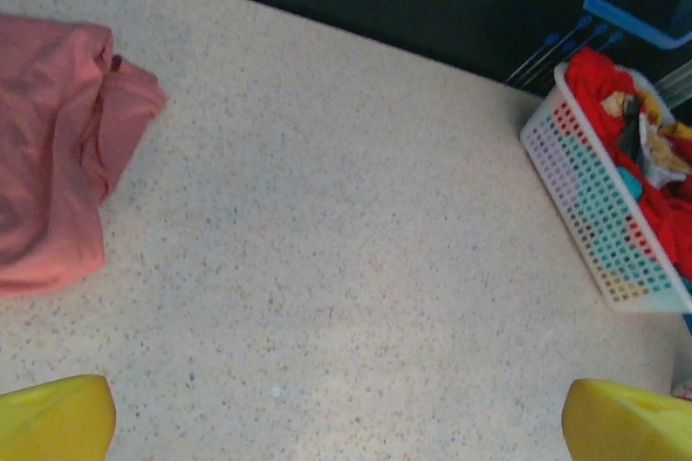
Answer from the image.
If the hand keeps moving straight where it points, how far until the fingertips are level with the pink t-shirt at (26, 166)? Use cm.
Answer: 21.0 cm
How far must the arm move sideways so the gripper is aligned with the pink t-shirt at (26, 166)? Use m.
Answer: left by 0.202 m
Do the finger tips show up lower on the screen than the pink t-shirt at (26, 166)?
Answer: yes
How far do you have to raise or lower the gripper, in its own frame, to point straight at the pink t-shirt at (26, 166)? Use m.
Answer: down by 0.020 m
